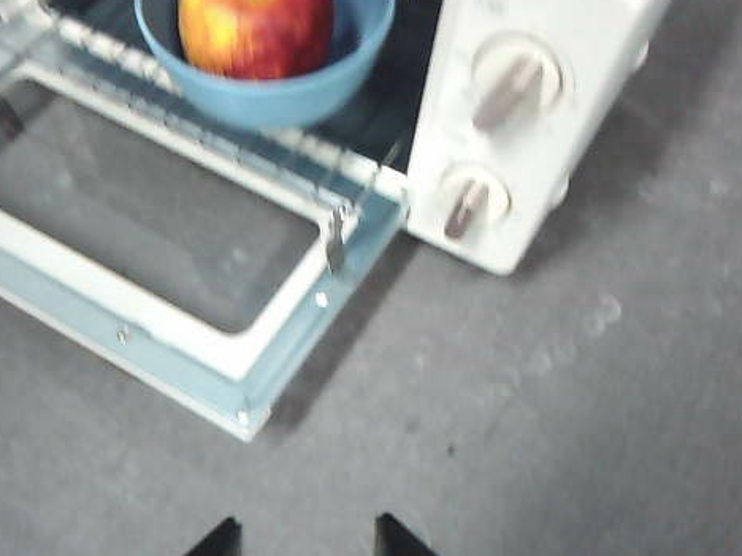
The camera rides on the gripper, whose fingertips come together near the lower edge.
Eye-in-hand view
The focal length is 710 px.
Prompt: how far sideways is the apple at pixel (x=256, y=26) from the tool tip
I need it in centimeters. Number only. Use signs: + is right.
Response: -2.3

Prompt: Is the robot's tool lined up with the bowl at pixel (x=262, y=91), allowing 3.6 cm of error?
Response: No

Prompt: Approach-axis distance from fingertips to the bowl at pixel (x=262, y=91), please. I need it in centimeters. Number only.
Response: 23.3

Prompt: Approach-axis distance from fingertips to the apple at pixel (x=256, y=26), please. I need it in centimeters. Number only.
Response: 25.0

